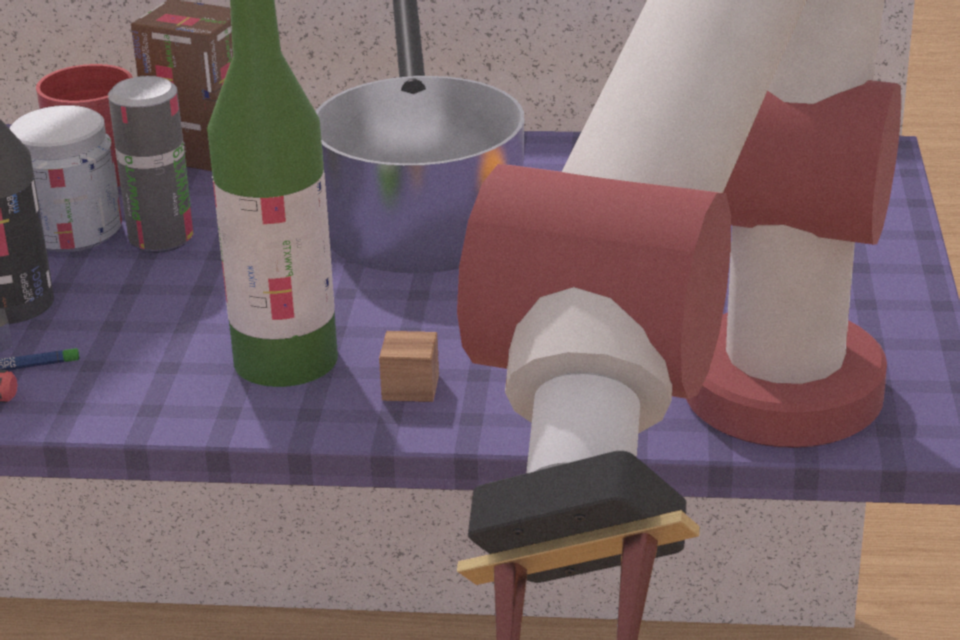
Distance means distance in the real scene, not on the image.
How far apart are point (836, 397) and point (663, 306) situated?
38.3cm

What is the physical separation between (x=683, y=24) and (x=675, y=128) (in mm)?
69

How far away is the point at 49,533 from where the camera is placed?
218.4 cm

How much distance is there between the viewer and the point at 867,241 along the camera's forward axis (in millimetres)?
1181

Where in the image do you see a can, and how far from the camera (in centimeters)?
[151, 163], 146.1 centimeters

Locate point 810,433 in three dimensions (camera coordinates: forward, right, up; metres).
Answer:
(1.235, 0.218, -0.075)

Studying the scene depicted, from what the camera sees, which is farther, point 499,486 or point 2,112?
point 2,112

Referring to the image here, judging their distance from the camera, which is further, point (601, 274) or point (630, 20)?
point (630, 20)

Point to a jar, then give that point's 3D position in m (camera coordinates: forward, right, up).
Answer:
[72,176], at (1.473, -0.321, 0.113)

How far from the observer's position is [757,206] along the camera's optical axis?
1.180 metres

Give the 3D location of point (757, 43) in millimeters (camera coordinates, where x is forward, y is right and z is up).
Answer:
(995, 147, 147)

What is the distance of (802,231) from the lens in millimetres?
1191

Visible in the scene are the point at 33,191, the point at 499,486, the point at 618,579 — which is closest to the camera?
the point at 499,486

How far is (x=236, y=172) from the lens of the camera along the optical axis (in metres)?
1.245

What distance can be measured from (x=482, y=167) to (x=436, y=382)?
0.658 ft

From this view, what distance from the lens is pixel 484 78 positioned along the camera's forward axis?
184.3 centimetres

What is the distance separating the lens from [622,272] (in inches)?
35.05

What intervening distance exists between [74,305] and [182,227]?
0.116m

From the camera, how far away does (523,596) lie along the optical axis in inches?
34.26
